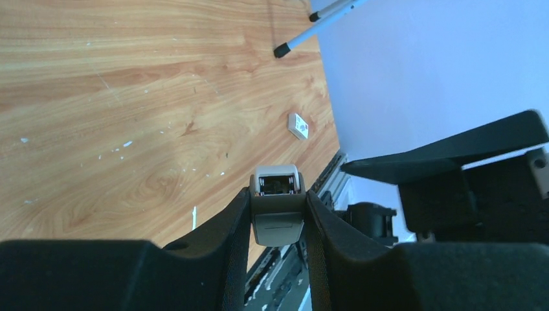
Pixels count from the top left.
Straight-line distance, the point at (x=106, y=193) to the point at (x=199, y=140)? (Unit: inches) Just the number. 4.6
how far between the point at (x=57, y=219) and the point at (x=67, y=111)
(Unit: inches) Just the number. 3.0
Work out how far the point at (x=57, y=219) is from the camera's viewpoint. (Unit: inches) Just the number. 7.5
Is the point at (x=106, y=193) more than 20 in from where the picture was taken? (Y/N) N
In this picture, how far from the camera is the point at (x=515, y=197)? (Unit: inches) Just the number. 6.8
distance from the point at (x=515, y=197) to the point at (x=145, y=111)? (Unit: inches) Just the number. 11.6
